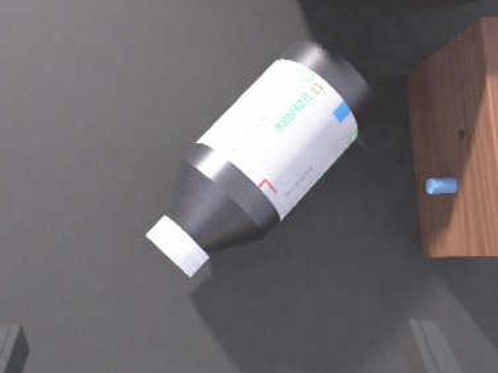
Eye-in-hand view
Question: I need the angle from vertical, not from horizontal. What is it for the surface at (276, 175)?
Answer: ~68 degrees

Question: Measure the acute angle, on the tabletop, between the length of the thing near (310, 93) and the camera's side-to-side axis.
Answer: ~47 degrees

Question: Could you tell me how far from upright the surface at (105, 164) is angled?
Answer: ~90 degrees

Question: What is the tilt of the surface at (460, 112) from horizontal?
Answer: ~90 degrees

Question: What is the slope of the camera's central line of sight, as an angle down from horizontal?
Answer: ~78 degrees

